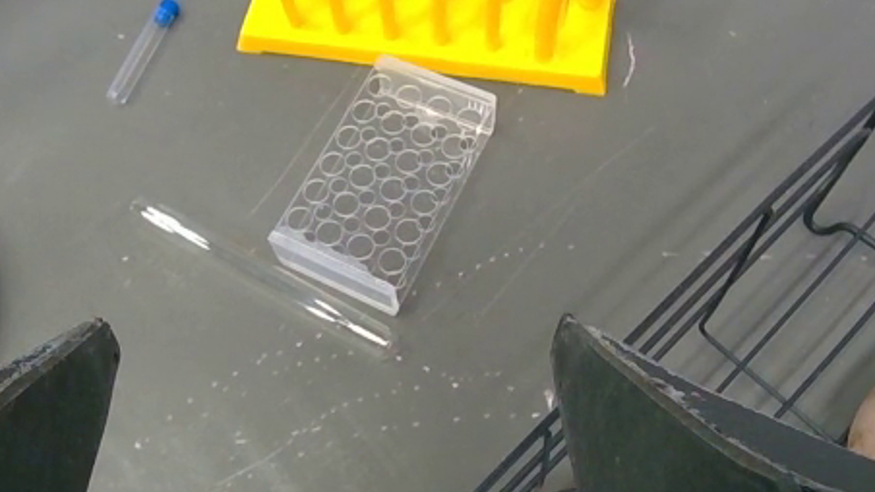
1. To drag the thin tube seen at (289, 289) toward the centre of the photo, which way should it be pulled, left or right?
right
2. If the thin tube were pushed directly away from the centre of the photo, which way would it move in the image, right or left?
left
